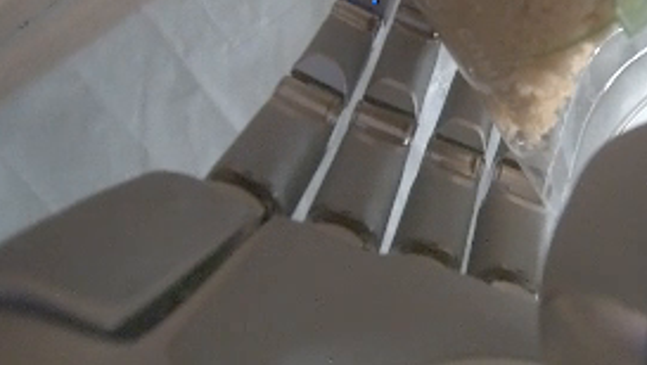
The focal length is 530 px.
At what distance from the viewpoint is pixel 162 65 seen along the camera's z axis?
27.78 inches

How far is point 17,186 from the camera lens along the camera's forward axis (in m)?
0.790

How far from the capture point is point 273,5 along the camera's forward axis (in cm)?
65.8

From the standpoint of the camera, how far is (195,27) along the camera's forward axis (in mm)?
681

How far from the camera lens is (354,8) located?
12.4 centimetres

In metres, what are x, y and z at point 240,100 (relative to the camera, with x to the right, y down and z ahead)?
(-0.097, -0.099, 0.710)

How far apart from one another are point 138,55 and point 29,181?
0.215 metres

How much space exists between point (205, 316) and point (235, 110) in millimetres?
664

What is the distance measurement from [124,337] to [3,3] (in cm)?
33.1

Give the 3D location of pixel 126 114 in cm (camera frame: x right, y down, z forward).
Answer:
(-23.3, -8.2, 73.6)

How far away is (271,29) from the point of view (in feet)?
2.196

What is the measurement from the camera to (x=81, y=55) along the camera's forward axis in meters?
0.713

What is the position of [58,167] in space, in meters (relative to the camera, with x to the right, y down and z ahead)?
(-0.320, -0.024, 0.775)

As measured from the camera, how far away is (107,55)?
710 mm

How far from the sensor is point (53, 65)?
2.250 ft
